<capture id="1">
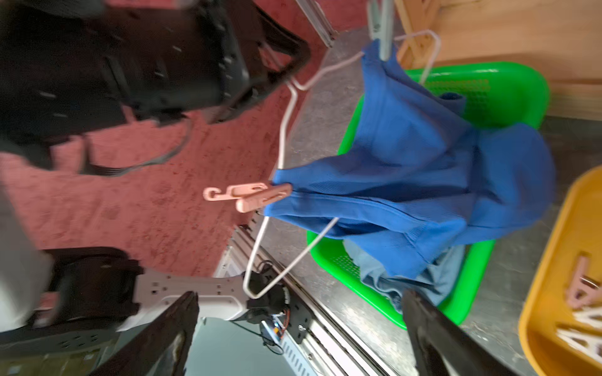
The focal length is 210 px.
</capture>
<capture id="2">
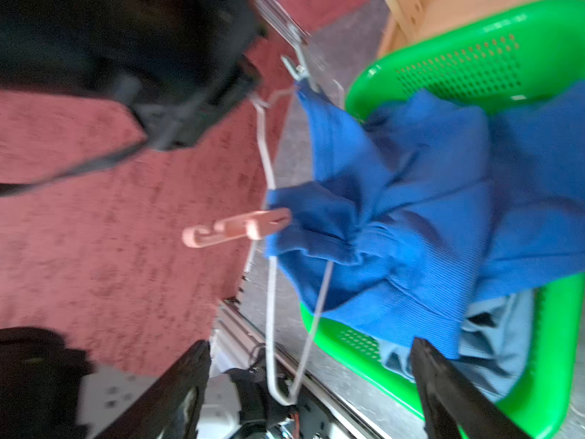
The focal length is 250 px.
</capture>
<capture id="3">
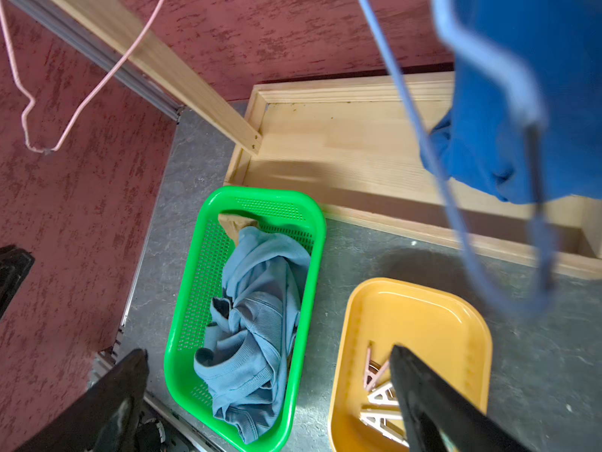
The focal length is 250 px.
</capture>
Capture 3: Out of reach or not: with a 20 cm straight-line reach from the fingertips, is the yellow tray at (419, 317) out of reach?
yes
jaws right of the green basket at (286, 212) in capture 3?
no
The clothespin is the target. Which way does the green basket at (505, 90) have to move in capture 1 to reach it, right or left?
left
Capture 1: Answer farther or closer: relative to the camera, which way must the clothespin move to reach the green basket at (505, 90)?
farther
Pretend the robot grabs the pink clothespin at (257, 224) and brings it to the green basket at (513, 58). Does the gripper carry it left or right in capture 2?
right
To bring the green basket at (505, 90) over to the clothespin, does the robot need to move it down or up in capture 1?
down
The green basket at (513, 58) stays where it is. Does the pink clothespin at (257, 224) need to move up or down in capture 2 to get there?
up
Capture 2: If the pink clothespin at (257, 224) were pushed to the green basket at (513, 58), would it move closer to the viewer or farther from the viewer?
farther
